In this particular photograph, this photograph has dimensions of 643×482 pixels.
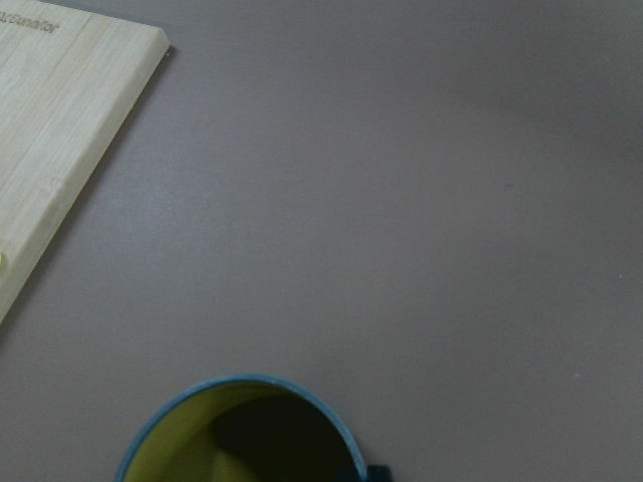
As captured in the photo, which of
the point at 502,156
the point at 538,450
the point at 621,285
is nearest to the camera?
the point at 538,450

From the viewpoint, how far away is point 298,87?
334mm

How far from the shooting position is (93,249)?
0.998 feet

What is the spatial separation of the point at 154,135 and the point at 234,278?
128mm

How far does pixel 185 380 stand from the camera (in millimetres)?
267

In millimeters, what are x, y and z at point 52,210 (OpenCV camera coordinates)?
(-176, -19, 302)

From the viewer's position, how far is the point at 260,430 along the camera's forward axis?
24.5cm

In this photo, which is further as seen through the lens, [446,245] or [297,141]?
[297,141]

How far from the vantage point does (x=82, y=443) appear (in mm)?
260

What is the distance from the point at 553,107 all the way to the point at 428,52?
0.306 ft

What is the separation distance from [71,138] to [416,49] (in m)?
0.250

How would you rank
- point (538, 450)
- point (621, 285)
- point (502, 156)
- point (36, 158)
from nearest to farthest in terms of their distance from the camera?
point (538, 450) < point (621, 285) < point (502, 156) < point (36, 158)

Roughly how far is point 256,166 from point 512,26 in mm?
209

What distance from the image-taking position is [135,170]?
0.324 meters

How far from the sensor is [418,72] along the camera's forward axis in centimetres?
32.7

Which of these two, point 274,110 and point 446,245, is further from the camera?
point 274,110

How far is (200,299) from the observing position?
0.283 metres

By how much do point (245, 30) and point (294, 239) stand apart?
0.181 m

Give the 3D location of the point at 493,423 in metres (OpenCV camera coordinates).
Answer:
(0.088, 0.095, 0.240)

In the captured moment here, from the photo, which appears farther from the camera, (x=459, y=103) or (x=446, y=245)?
(x=459, y=103)

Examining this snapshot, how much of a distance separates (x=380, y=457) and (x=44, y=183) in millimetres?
270

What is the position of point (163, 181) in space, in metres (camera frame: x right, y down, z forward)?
(-0.109, -0.040, 0.318)

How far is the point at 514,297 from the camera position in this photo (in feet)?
0.860
